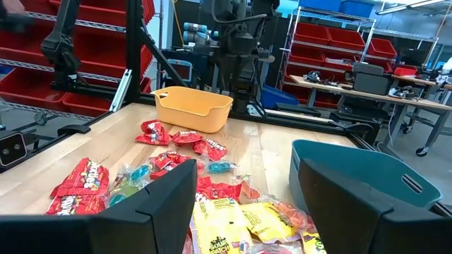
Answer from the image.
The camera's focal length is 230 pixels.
### Which should a helper touch first if told to work through the objects from right to left in this photo, the yellow candy packet at (265, 224) or the red candy packet at (85, 182)?
the yellow candy packet

### Which side of the red candy packet at (85, 182) is the inner side, facing the yellow candy packet at (265, 224), in the image, right or left?
right

### A puck slides from the blue-teal bin at (374, 168) horizontally toward the right border of the image. Will it go over the image's central vertical line?
no

### If the photo were rotated 180 degrees, which side would the blue-teal bin at (374, 168) end up on, left or right?
left

